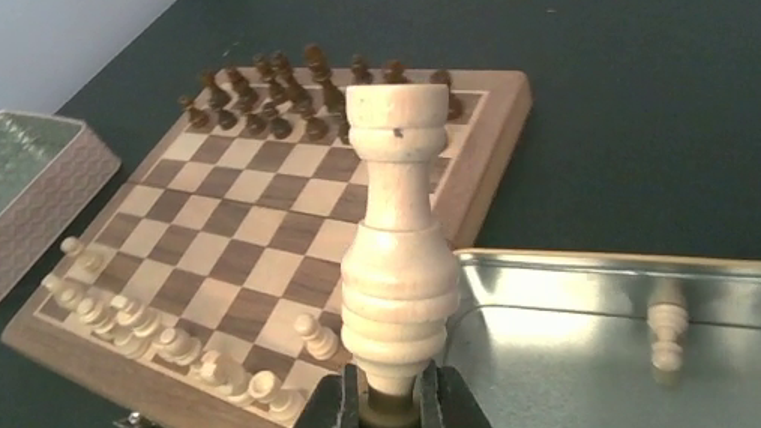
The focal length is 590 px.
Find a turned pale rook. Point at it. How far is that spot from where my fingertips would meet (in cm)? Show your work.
Where the fingertips would meet: at (387, 403), depth ≈ 9.6 cm
Turned pale rook: at (398, 271), depth ≈ 7.8 cm
Forward = object depth - fingertip depth = 7.8 - 9.6 = -1.8 cm
Right of the fingertips ≈ 0.1 cm
Down from the fingertips ≈ -2.4 cm
Straight-line distance = sqrt(forward^2 + right^2 + down^2) = sqrt((-1.8)^2 + 0.1^2 + (-2.4)^2) = 3.0 cm
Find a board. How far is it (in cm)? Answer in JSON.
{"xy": [228, 230], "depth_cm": 38.7}
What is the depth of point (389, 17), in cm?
55.0
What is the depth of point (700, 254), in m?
0.290
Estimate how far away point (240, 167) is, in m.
0.428
